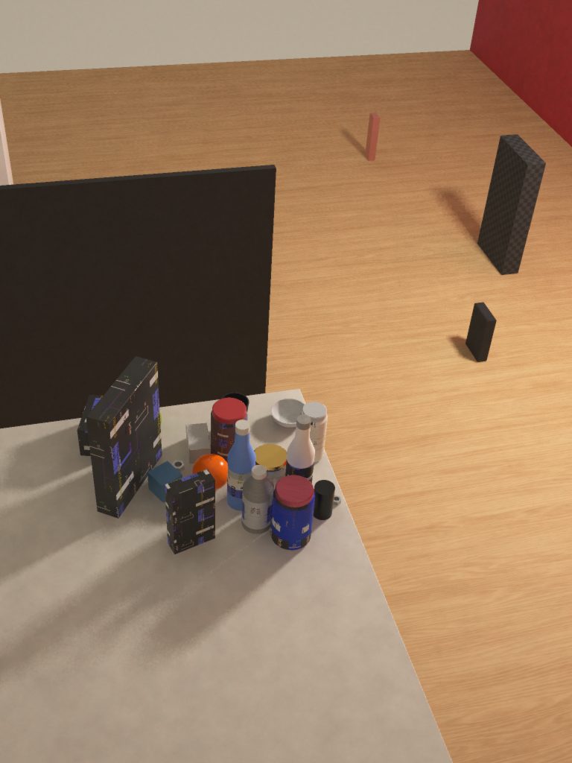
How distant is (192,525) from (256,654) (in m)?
0.298

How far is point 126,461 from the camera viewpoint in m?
1.954

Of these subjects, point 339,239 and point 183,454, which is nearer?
point 183,454

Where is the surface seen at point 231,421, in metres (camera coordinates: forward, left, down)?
(2.039, 0.121, 0.088)

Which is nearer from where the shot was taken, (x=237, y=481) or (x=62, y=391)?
(x=237, y=481)

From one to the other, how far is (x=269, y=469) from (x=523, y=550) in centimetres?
140.6

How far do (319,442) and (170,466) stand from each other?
0.340 m

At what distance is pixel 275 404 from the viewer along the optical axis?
226.0cm

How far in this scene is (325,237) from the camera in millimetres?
4616

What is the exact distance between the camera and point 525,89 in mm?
5978

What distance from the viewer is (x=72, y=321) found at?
8.144ft

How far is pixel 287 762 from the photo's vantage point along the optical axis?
5.246 feet

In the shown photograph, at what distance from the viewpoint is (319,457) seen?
214.7cm

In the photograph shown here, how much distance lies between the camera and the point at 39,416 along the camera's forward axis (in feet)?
8.741

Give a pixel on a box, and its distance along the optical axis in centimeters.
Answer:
(125, 436), 191.0 centimeters

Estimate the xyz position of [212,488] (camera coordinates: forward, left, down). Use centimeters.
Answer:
(186.3, 14.8, 21.6)

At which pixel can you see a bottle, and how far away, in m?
(257, 501), 1.918 m

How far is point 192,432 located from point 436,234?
9.388 ft
